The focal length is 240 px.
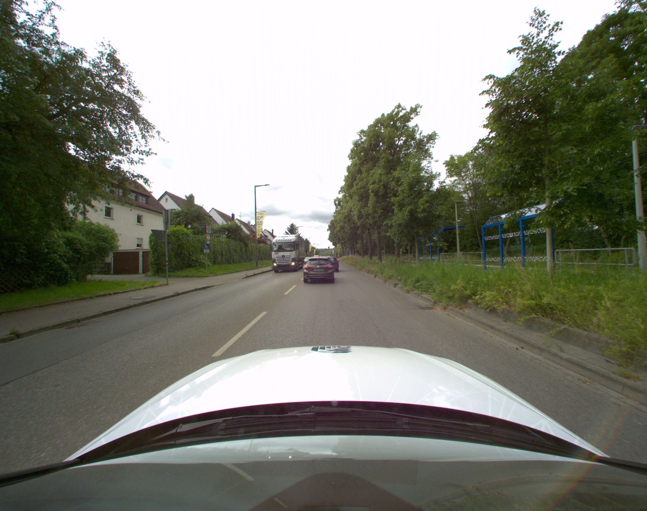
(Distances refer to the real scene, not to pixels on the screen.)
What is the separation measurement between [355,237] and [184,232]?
2641 cm

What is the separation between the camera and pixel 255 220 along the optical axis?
32.4 m

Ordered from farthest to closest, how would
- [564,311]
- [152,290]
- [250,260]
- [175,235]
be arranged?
[250,260] → [175,235] → [152,290] → [564,311]

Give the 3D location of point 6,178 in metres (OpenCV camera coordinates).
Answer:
(-9.52, -2.22, 7.16)

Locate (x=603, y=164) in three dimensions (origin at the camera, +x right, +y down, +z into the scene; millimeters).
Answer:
(5612, -1797, 4924)

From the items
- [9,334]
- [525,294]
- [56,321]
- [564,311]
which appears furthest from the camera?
[56,321]

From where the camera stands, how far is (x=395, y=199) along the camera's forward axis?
47.3 feet

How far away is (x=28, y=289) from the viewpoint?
32.4 ft

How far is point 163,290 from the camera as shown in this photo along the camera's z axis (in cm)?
1162

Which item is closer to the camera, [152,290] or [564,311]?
[564,311]

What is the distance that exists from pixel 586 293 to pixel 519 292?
90 cm

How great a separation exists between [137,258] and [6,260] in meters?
15.5

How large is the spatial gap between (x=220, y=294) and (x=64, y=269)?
26.5 ft

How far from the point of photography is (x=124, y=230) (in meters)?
26.6

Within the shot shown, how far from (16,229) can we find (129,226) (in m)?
21.6

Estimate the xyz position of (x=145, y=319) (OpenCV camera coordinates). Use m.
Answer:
(-4.82, 1.71, 6.38)

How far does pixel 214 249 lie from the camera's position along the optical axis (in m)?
24.1

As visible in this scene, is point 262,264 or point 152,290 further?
point 262,264

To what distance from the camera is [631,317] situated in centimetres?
319

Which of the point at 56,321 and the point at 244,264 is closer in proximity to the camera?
the point at 56,321

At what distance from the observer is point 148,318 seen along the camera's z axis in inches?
257

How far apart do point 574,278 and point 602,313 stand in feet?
4.50

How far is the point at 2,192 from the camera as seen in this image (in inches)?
329
